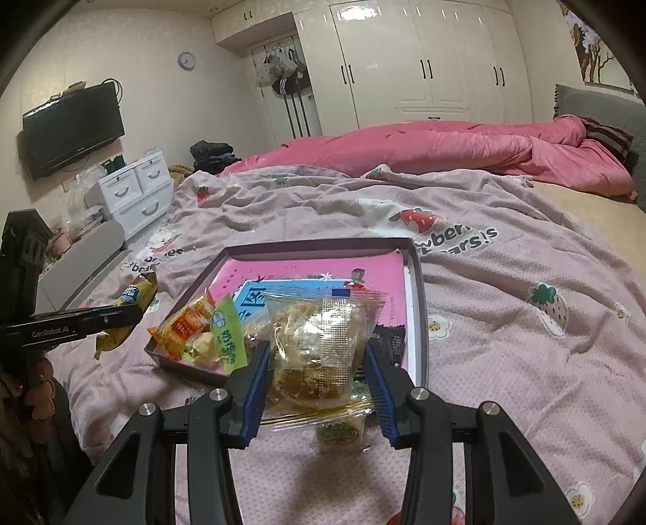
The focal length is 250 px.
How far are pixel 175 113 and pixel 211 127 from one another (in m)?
0.505

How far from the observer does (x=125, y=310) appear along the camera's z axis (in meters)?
0.171

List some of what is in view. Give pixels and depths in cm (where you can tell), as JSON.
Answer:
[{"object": "small green-labelled snack", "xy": [341, 434], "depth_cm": 15.0}, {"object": "rumpled pink duvet", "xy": [444, 150], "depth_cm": 59.1}, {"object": "wall TV", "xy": [73, 129]}]

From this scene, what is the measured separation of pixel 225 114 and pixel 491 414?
3126 mm

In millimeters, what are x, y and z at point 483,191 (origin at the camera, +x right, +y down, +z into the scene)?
(350, -194, 420)

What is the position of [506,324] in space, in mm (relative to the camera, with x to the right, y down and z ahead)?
(197, 45, 206)

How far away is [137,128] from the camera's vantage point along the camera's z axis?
125.4cm

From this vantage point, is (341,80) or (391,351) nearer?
(391,351)

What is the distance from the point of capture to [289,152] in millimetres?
818

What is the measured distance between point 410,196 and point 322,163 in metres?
0.335

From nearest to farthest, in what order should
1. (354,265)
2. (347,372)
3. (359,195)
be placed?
1. (347,372)
2. (354,265)
3. (359,195)

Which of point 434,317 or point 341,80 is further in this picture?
point 341,80

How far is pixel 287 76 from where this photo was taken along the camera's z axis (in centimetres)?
231.3

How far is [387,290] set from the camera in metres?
0.286

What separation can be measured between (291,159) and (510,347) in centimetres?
75.4

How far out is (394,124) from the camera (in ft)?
3.675

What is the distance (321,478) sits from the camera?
141 millimetres

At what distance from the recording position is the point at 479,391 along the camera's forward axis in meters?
0.157
